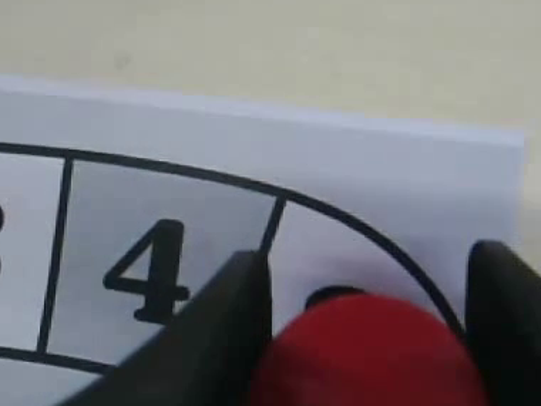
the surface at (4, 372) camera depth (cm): 17.0
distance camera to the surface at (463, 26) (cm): 15.3
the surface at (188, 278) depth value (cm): 16.2
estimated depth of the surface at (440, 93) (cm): 15.3
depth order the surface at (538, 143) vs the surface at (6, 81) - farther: surface at (6, 81)
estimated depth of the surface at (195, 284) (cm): 16.2
